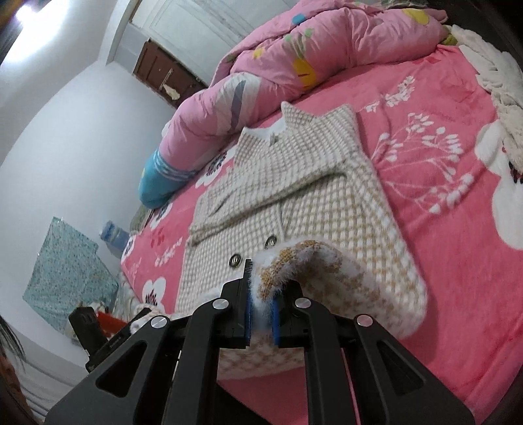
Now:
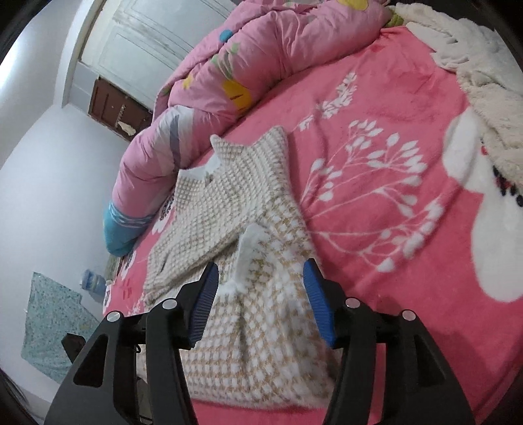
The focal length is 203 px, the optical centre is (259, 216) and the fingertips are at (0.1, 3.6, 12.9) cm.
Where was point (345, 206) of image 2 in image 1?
[406, 166]
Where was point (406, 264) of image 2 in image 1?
[448, 211]
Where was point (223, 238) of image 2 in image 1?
[300, 179]
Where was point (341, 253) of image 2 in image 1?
[402, 198]
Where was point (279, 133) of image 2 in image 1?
[350, 109]
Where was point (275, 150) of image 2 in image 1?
[349, 121]
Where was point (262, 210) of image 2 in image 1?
[341, 158]
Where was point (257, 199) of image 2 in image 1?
[334, 153]
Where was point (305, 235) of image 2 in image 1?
[377, 180]
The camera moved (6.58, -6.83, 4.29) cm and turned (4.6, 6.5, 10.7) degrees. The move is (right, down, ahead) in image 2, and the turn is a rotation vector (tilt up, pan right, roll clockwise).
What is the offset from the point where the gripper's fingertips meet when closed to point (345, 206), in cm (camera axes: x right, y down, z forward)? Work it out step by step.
In image 1: (406, 166)
Lens distortion: too large to triangulate
Estimated depth ≈ 18.6 cm
Right of the camera ≈ 8.5 cm
Down from the camera ≈ -1.0 cm
Offset = (right, down, depth) - fingertips = (8.5, -1.0, 18.6) - (0.1, 3.6, 12.9) = (8.4, -4.6, 5.7) cm
Between the fingers? no
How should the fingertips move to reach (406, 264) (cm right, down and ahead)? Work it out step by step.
In image 1: (448, 211)
Lens distortion: too large to triangulate
Estimated depth ≈ 12.8 cm
Right of the camera ≈ 11.8 cm
Down from the camera ≈ 3.9 cm
Offset = (right, down, depth) - fingertips = (11.8, 3.9, 12.8) - (0.1, 3.6, 12.9) = (11.7, 0.3, -0.1) cm
Between the fingers? no
